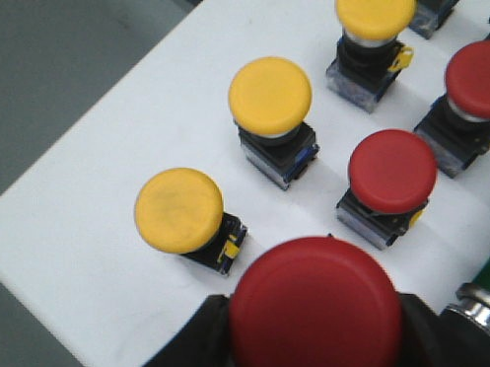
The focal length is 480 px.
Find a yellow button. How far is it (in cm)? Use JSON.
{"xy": [179, 211], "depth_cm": 20.7}
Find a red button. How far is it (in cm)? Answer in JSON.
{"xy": [315, 310], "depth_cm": 10.6}
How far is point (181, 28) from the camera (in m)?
0.320
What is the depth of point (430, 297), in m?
0.269
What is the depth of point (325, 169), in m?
0.291
